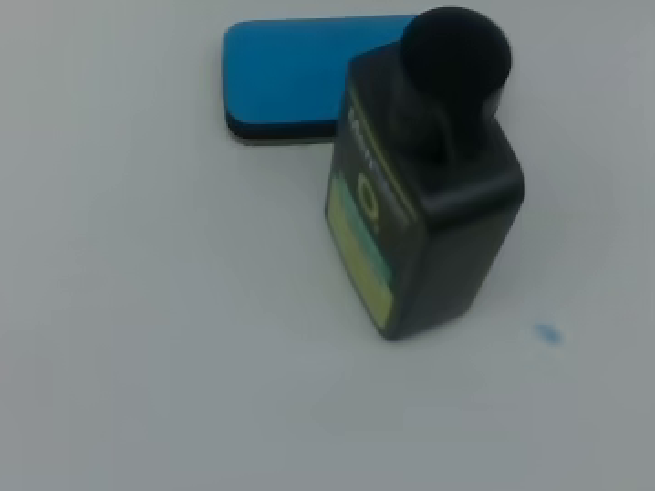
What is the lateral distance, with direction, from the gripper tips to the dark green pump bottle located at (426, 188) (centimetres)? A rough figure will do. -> 4 right
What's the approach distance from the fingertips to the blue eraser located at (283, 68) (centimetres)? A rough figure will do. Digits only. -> 32
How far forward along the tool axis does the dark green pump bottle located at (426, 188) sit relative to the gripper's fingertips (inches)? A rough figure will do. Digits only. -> 8
